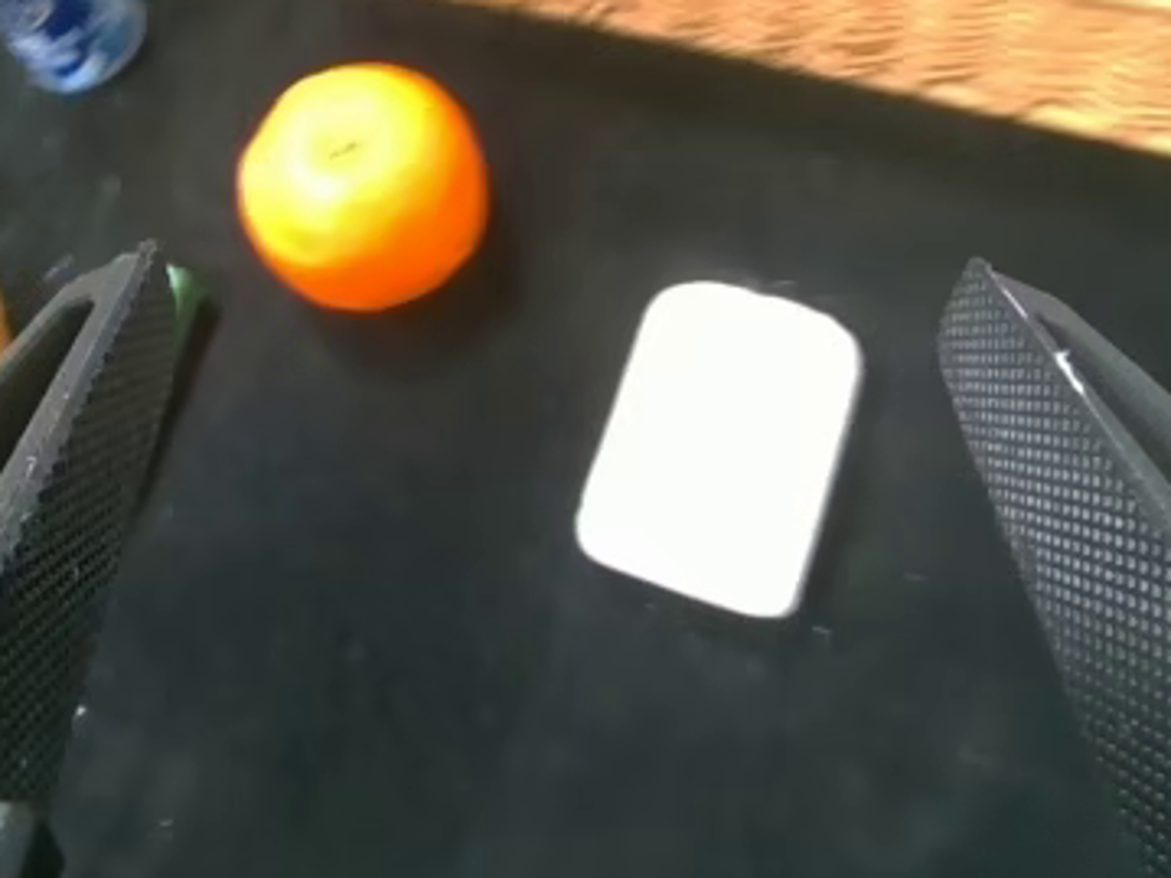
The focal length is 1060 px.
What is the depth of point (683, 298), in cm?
31.5
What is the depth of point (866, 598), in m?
0.28
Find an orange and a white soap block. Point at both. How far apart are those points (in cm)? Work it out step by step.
Orange: pixel (360, 164), depth ≈ 30.6 cm
White soap block: pixel (706, 494), depth ≈ 29.2 cm
Offset across the image ≈ 13.4 cm
Depth offset = 30.6 − 29.2 = 1.4 cm
Total distance = √(offset across the image² + depth offset²) = √(13.4² + 1.4²) = 13.5 cm
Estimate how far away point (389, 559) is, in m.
0.31
